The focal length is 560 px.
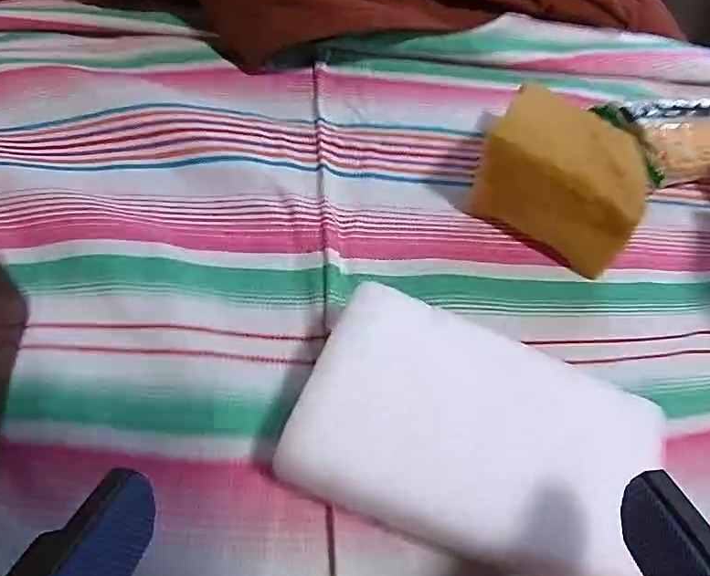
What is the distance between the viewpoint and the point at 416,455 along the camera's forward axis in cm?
12.5

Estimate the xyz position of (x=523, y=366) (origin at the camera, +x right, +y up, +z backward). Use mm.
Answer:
(43, -20, -140)

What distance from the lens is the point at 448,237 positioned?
19.1 centimetres

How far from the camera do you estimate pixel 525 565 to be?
0.117 m

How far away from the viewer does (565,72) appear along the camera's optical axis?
0.882 feet

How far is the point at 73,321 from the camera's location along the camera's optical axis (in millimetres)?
153

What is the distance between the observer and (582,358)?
0.554 ft

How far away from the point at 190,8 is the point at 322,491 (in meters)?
0.249

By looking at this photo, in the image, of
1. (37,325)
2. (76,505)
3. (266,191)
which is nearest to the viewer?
(76,505)

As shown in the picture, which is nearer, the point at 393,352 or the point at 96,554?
the point at 96,554

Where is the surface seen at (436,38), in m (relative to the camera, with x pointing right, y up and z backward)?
(0.038, 0.120, -0.250)

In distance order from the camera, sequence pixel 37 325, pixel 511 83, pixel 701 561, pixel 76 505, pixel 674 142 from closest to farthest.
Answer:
1. pixel 701 561
2. pixel 76 505
3. pixel 37 325
4. pixel 674 142
5. pixel 511 83

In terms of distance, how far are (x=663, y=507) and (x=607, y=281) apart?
0.118m

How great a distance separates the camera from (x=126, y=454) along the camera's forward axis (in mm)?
132

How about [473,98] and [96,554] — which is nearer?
[96,554]

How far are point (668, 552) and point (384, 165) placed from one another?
0.541 feet

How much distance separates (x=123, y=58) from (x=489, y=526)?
25.1cm

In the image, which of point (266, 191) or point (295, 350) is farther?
point (266, 191)

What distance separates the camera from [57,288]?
0.160 metres

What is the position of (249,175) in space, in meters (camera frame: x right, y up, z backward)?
(-0.038, 0.040, -0.195)

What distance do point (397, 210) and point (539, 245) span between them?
0.053 m

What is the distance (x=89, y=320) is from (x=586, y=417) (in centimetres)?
14.3

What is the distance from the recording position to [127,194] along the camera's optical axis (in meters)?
0.186
